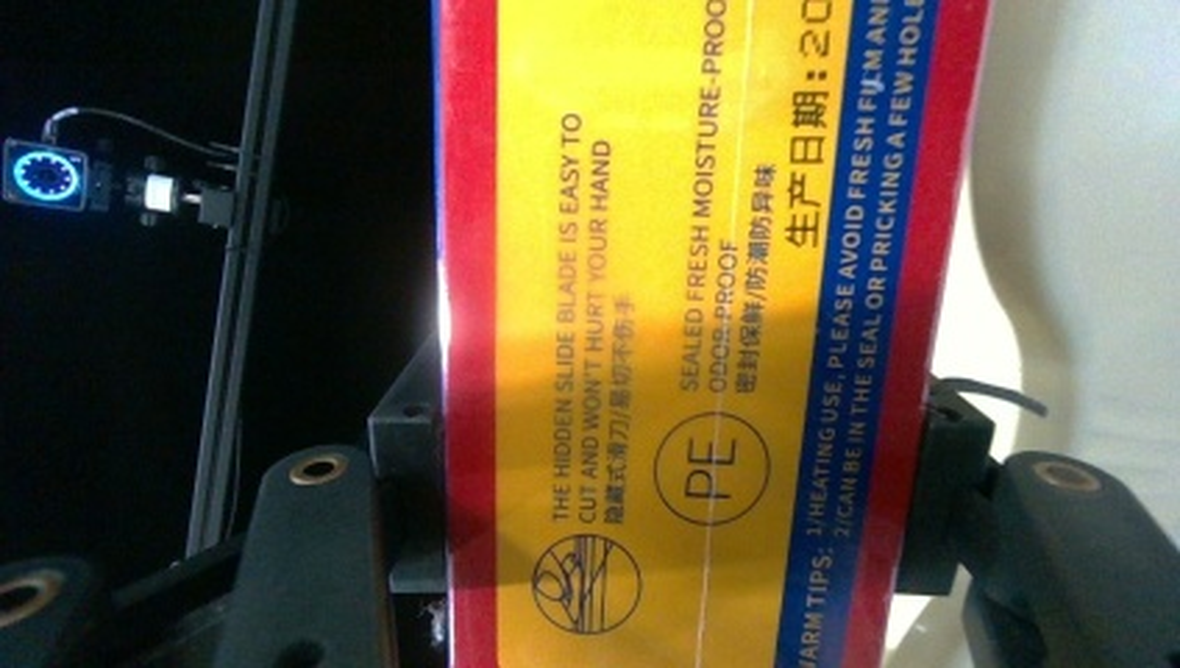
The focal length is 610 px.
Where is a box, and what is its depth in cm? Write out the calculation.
Location: (711, 335)
Edges: (446, 334), (933, 334)
Apparent size = 933 − 446 = 487 px
Physical size ≈ 5.5 cm
Depth = focal length × physical size ÷ apparent size = 610 × 5.5 ÷ 487 = 6.9 cm
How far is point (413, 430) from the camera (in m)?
0.074
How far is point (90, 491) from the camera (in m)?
0.780
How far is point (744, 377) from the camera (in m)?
0.070
